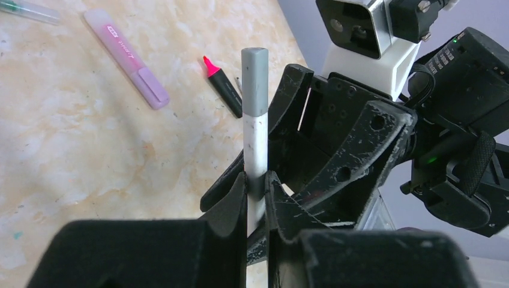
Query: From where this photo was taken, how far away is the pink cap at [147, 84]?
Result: I'd say 28.2 centimeters.
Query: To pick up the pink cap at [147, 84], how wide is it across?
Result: 2.3 centimeters, roughly.
